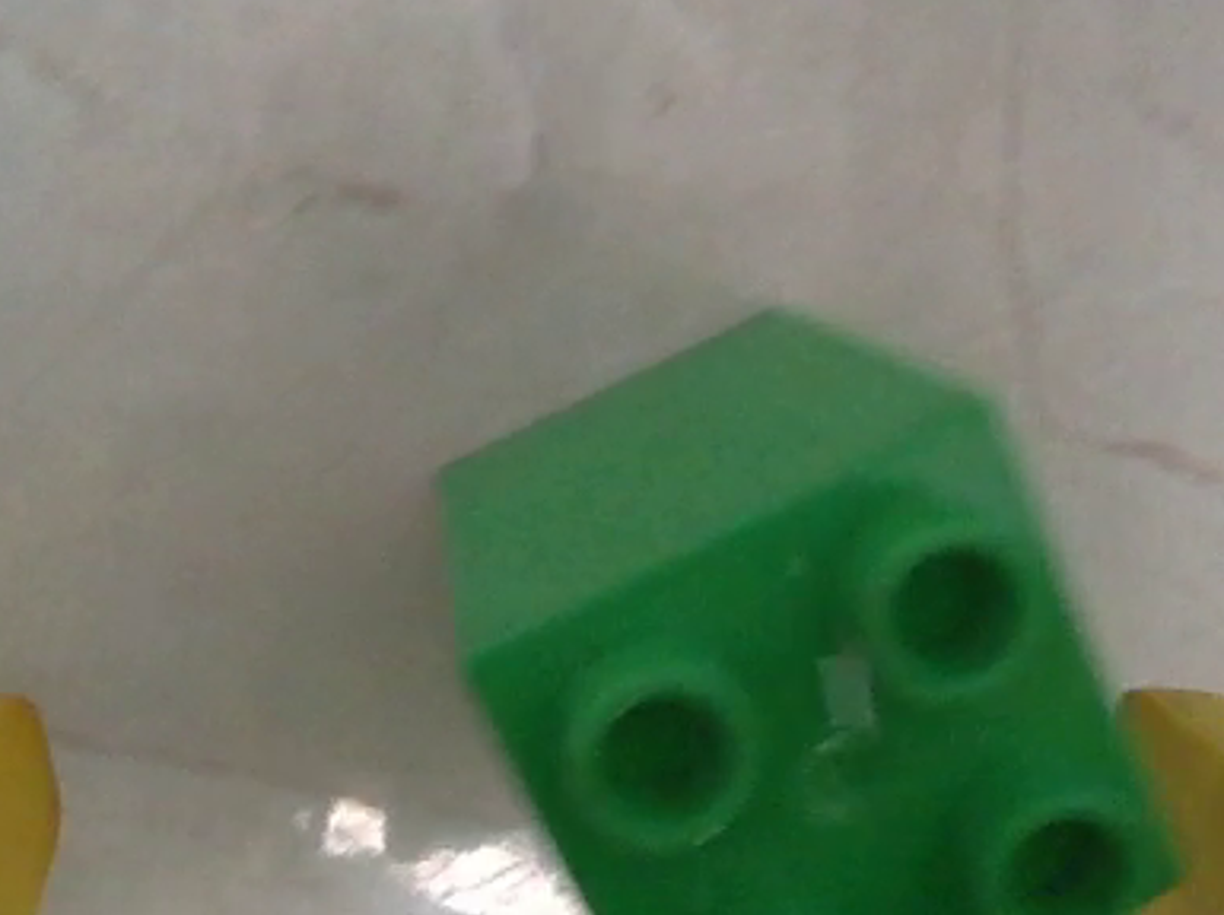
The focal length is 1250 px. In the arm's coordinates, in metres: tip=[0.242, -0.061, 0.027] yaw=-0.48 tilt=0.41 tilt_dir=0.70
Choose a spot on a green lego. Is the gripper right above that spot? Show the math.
Green lego: at (777, 659)
Where the gripper would land: (574, 761)
Error right in the picture ≈ 0.006 m
Error up in the picture ≈ 0.018 m
Picture right, in the arm's axes = (cos(yaw), sin(yaw)) = (cos(-0.48), sin(-0.48)) = (0.887, -0.462)
Picture up, in the arm's axes = (-sin(yaw), cos(yaw)) = (0.462, 0.887)
Move = error right × picture right + error up × picture up = 0.006 × (0.887, -0.462) + 0.018 × (0.462, 0.887) = (0.014, 0.013) m
Target = tip + move = (0.242, -0.061) + (0.014, 0.013) = (0.256, -0.048) m
Length of the move = √(0.014² + 0.013²) = 0.019 m
Lined up (within 0.02 m)? 0.019 < 0.02, so yes
